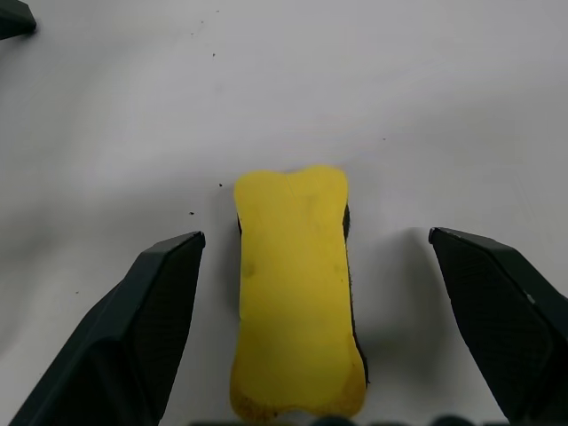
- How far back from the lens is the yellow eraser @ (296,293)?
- It's roughly 0.09 meters from the lens.
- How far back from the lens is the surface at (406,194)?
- It's roughly 0.12 meters from the lens.
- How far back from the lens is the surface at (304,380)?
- It's roughly 0.08 meters from the lens.
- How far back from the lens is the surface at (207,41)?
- It's roughly 0.16 meters from the lens.
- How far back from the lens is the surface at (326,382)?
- It's roughly 0.08 meters from the lens.
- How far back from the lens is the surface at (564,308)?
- It's roughly 0.06 meters from the lens.
